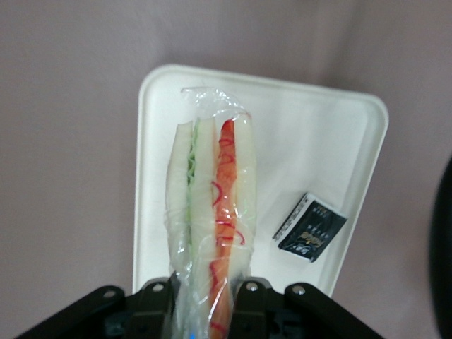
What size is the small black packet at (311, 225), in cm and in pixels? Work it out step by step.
Physical size ≈ 6.7 cm
Opposite edges: (292, 252), (326, 206)
Apparent size = √((326 − 292)² + (252 − 206)²) = 57 px
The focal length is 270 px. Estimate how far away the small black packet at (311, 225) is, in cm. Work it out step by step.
Depth = focal length × physical size ÷ apparent size = 270 × 6.7 ÷ 57 = 31.7 cm
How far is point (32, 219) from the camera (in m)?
0.30
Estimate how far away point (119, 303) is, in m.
0.10
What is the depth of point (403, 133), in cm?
31.6
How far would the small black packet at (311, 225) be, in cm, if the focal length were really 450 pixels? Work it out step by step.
Depth = focal length × physical size ÷ apparent size = 450 × 6.7 ÷ 57 = 52.9 cm
